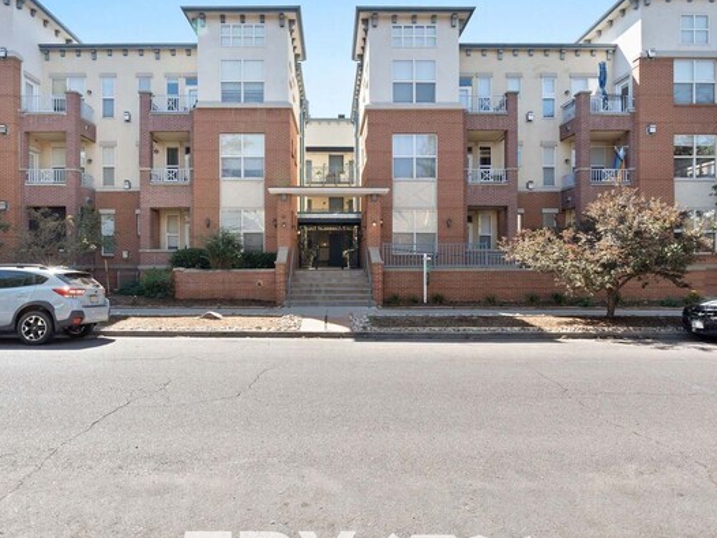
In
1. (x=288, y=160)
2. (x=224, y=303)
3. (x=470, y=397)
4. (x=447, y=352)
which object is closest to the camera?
(x=470, y=397)

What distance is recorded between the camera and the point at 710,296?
25137 mm

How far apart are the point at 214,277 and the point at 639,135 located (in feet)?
63.8

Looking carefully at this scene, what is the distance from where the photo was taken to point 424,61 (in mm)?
25250

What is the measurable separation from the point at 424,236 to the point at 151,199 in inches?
471

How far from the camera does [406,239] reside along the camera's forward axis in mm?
24885

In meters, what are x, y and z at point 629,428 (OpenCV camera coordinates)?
(2.83, 1.68, 6.09)

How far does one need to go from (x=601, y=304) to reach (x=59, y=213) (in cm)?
2326

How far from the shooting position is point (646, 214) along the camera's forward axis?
15192 millimetres

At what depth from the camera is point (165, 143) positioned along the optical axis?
27497mm

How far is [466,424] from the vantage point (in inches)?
242

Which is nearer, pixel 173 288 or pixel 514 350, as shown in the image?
pixel 514 350

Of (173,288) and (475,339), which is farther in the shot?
(173,288)

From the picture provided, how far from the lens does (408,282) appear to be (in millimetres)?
20933

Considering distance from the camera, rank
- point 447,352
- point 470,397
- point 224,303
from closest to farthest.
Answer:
1. point 470,397
2. point 447,352
3. point 224,303

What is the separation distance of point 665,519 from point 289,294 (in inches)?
682

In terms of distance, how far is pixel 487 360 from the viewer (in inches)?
413

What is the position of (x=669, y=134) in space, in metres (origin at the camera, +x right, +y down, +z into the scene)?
(13.65, -5.90, 26.09)

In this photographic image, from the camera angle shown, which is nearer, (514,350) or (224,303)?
(514,350)

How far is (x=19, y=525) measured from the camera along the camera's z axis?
355 centimetres

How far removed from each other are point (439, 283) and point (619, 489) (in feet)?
54.3

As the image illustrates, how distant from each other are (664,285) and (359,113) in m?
16.8

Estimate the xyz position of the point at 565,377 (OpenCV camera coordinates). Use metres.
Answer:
(3.15, 1.68, 8.86)
